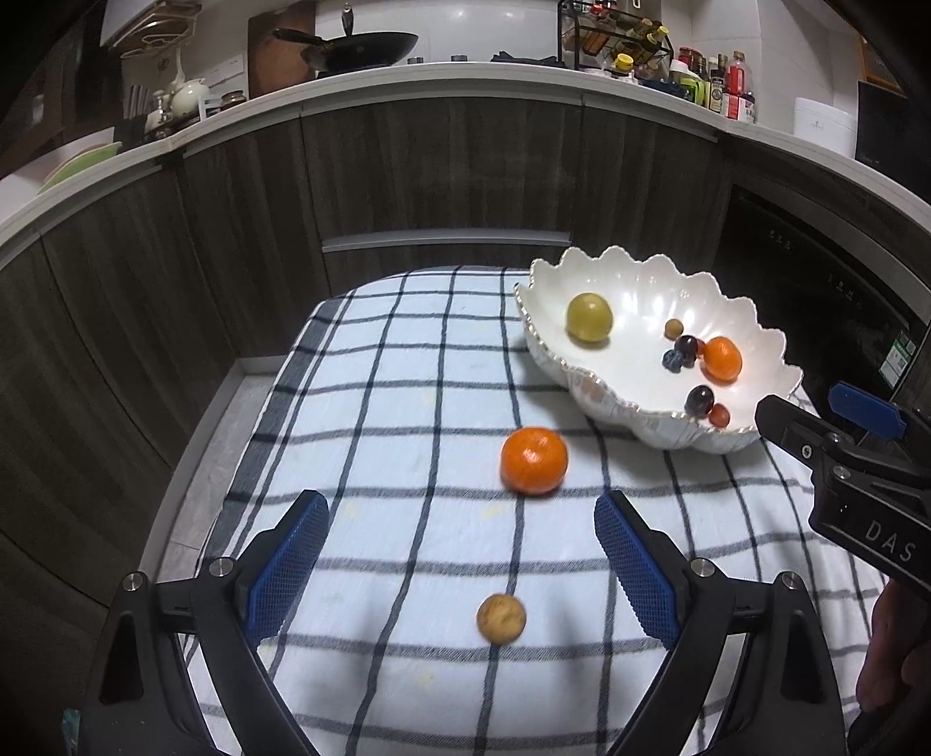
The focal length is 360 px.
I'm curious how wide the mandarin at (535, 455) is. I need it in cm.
4 cm
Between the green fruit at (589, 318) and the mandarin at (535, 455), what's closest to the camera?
the mandarin
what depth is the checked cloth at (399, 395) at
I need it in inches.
12 in
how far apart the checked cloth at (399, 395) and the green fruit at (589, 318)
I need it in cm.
19 cm
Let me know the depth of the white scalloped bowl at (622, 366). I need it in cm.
31 cm
